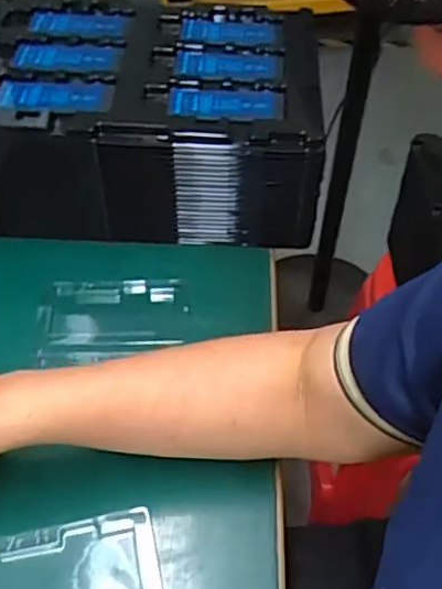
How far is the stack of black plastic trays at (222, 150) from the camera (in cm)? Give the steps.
Endpoints: (205, 10), (205, 243)
Physical size ≈ 22.8 cm
Size in pixels = 243 - 10 = 233 px
Focal length ≈ 660 px
Depth = focal length · physical size / size in pixels = 660 · 22.8 / 233 = 64.6 cm
